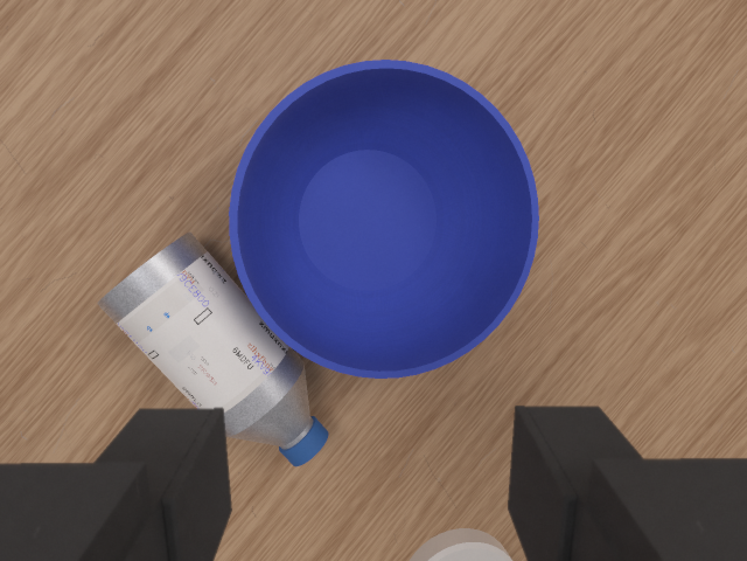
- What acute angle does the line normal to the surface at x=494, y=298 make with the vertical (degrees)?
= 85
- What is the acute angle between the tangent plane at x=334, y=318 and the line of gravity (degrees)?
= 39
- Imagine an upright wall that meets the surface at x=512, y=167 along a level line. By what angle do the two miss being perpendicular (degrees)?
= 87
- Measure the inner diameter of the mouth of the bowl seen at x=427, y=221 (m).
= 0.16
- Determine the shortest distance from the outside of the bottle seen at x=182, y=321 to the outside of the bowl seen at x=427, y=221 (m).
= 0.01
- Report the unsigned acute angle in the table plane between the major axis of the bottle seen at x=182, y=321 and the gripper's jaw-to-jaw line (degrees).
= 52
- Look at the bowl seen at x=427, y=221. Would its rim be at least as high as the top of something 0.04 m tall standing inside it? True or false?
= True
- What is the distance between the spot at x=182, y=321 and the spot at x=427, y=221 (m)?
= 0.17
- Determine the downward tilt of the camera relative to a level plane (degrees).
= 77
